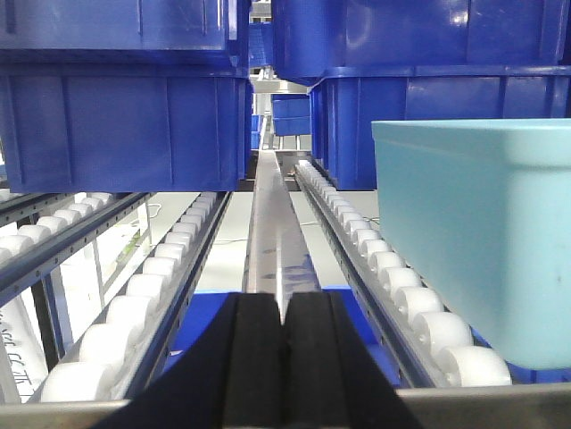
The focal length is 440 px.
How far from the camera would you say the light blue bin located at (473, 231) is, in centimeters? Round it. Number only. 25
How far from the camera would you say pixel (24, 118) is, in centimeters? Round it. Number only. 58
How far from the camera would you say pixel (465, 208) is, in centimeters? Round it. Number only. 25
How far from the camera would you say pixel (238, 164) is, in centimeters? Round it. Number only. 64
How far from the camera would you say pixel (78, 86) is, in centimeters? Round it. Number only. 58
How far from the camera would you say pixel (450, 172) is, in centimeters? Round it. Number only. 27
